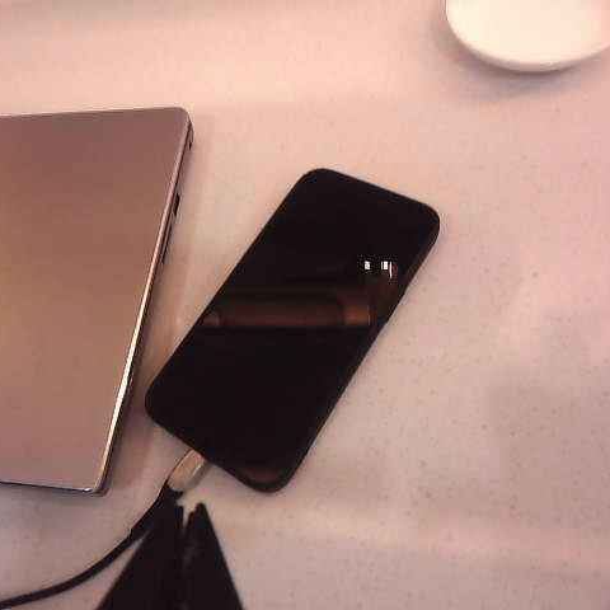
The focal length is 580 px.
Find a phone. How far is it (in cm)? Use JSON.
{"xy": [248, 390], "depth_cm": 26.8}
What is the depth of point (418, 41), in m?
0.368
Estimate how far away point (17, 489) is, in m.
0.277
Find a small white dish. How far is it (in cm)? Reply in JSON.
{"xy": [516, 34], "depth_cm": 34.7}
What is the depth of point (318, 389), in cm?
26.2
